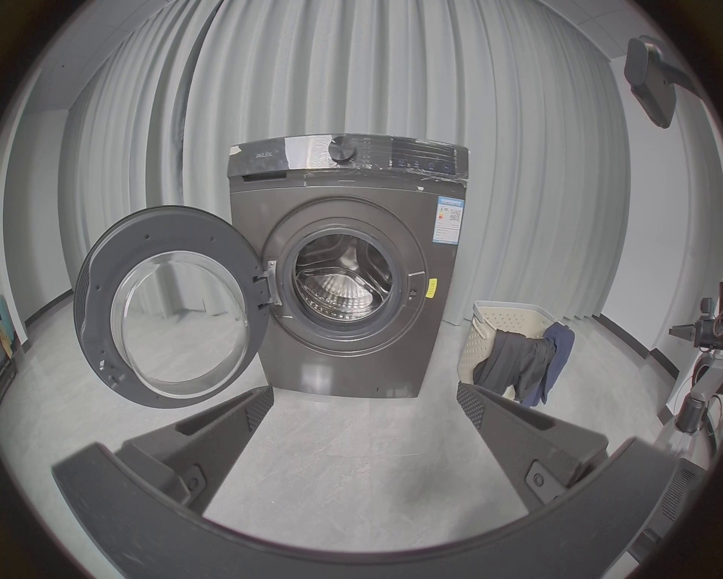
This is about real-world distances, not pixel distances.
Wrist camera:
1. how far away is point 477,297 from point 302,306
Just about 107.9 cm.
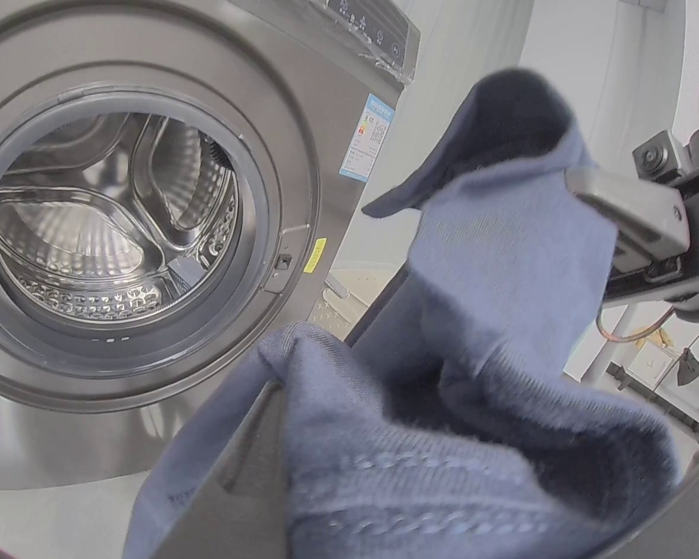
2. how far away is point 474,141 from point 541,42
Just about 293.2 cm.
